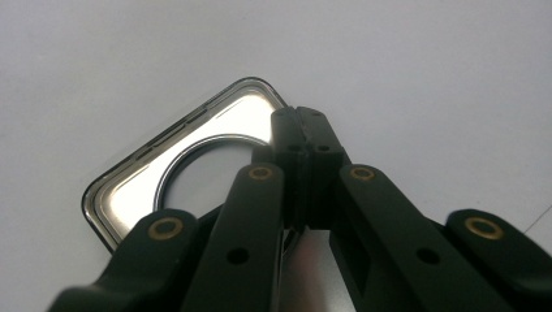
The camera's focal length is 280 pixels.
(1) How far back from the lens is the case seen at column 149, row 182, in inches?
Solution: 4.3
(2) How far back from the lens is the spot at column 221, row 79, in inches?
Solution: 4.7
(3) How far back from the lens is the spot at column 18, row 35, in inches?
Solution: 4.5
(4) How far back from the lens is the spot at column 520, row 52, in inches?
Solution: 5.3
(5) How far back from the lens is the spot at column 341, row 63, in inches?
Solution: 4.9
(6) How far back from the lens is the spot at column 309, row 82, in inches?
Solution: 4.8
